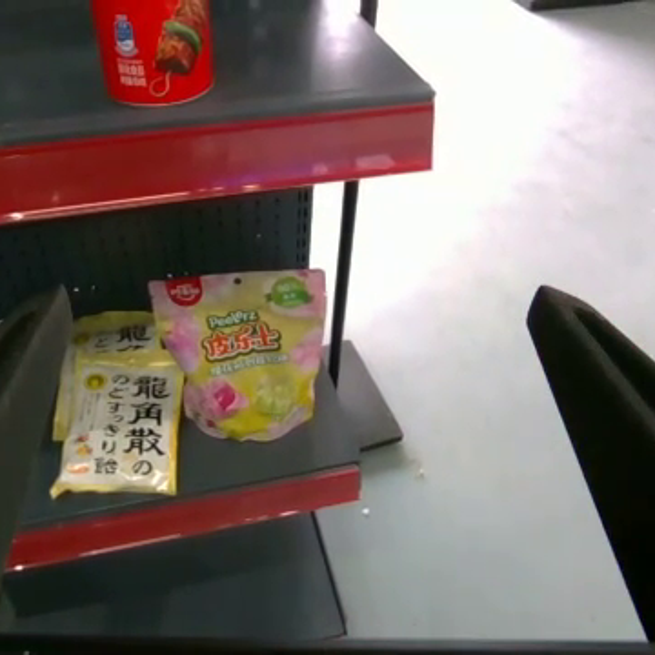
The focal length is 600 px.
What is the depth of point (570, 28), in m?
3.060
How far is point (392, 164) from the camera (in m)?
0.359
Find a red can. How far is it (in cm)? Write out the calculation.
Position in the image: (153, 33)
Opposite edges: (100, 52), (211, 52)
Apparent span = 211 - 100 = 111 px
True span ~ 6.2 cm
Depth = focal length * true span / apparent span = 600 * 6.2 / 111 = 33.5 cm
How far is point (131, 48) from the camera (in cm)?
32.0
